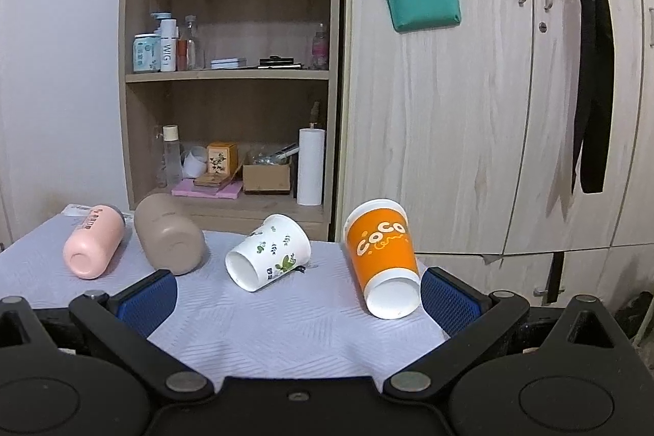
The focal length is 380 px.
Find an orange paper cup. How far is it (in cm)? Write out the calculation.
Position in the image: (377, 239)
Edge pixels: (352, 266), (414, 252)
Size in the image = sqrt((414 - 352)^2 + (266 - 252)^2) = 64 px
True size: about 7.1 cm
Distance = focal length * true size / size in the image = 380 * 7.1 / 64 = 42.2 cm
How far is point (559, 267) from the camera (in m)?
0.778
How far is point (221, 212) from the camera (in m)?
0.864
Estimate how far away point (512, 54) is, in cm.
64.3
